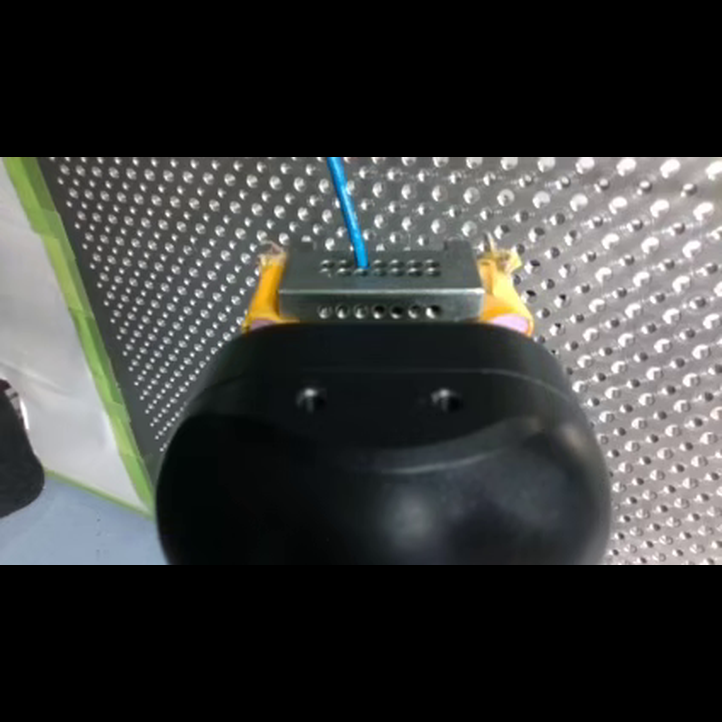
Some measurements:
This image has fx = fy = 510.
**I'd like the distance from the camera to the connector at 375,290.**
roughly 11.6 centimeters

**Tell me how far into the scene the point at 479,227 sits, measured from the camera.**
roughly 31.4 centimeters

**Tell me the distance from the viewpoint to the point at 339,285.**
roughly 11.8 centimeters

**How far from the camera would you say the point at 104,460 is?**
roughly 73.2 centimeters

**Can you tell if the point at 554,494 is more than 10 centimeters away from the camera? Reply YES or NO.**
NO

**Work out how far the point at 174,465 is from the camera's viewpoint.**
roughly 7.9 centimeters

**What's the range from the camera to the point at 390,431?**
roughly 7.2 centimeters

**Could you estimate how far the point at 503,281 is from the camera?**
roughly 12.9 centimeters

